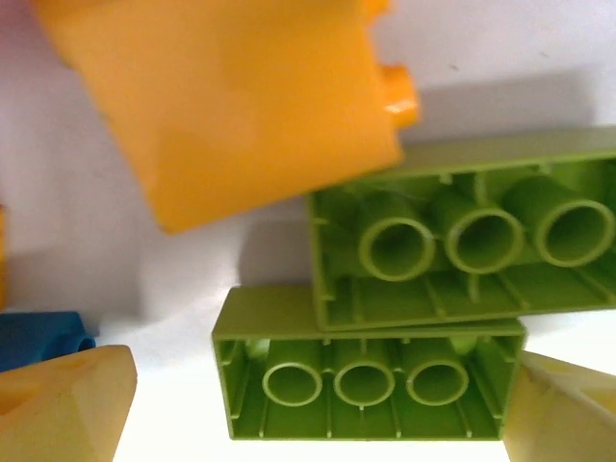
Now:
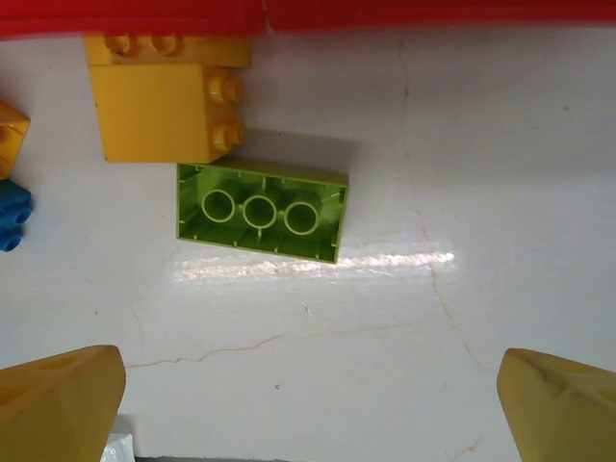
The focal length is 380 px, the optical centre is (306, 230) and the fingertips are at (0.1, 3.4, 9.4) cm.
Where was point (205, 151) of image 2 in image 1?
[391, 143]
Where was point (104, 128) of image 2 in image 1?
[144, 164]
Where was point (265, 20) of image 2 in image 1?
out of view
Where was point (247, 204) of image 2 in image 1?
[458, 232]
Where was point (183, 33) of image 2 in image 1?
out of view
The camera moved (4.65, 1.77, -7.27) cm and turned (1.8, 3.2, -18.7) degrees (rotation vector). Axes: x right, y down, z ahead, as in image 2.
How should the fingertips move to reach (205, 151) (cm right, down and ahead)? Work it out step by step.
Match in image 1: (391, 143)
Lens distortion: small
Without the rotation = (391, 143) rotated by (-1.8, -3.2, 18.7) degrees = (390, 184)
Shift in x = 390 - 205 = 185 px
Pixels from centre = 390 - 306 = 84 px
Depth = (focal length * move right - pixels from centre * move ahead) / shift = (380 * 4.65 - 84 * (-7.27)) / 185 = (1767 - (-610.68)) / 185 = 2377.68 / 185 = 12.9 cm
Right of the camera = (x - centre x) * depth / focal length = (205 - 306) * 12.9 / 380 = -3.4 cm
Down from the camera = (y - centre y) * depth / focal length = (151 - 230) * 12.9 / 380 = -2.7 cm
Offset = (right, down, depth) - fingertips = (-3.4, -2.7, 12.9) - (0.1, 3.4, 9.4) = (-3.5, -6.1, 3.5) cm
Between the fingers? no
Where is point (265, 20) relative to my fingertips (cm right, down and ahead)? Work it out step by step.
Match in image 1: out of view, so can't triangulate
Estimated depth ≈ 11.3 cm
Right of the camera = (x - centre x) * depth / focal length = (265 - 306) * 11.3 / 380 = -1.2 cm
Down from the camera = (y - centre y) * depth / focal length = (20 - 230) * 11.3 / 380 = -6.2 cm
Offset = (right, down, depth) - fingertips = (-1.2, -6.2, 11.3) - (0.1, 3.4, 9.4) = (-1.3, -9.6, 1.9) cm
Between the fingers? no
